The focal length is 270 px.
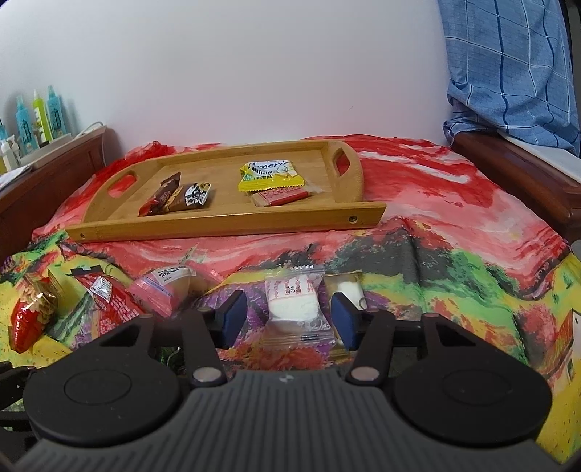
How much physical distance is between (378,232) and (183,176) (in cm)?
31.6

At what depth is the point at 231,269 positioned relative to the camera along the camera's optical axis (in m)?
0.225

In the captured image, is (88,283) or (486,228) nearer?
(88,283)

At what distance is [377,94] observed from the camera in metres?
0.573

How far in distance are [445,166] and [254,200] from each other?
1.164 feet

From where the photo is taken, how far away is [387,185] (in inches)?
13.31

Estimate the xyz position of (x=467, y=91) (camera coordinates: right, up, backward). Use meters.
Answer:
(0.400, 0.311, -0.445)

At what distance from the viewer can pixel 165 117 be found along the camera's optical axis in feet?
2.106

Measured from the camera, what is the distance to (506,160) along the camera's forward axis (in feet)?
1.204

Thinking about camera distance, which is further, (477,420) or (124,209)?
(124,209)

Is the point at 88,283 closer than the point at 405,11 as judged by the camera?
Yes

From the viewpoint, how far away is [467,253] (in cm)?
21.4

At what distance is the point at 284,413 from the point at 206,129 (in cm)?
71.6

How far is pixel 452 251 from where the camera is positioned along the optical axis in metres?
0.219

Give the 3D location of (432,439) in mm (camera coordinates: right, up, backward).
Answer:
(27, -39, -34)

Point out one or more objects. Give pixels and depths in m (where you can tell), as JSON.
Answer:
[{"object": "colourful cloth", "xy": [454, 261], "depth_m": 0.208}, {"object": "clear-wrapped white sweet", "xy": [292, 305]}, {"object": "yellow packet", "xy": [270, 175], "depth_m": 0.319}, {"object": "bamboo tray", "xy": [218, 220], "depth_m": 0.254}]

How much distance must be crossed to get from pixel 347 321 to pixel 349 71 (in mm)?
622

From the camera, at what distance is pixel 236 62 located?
0.557 m
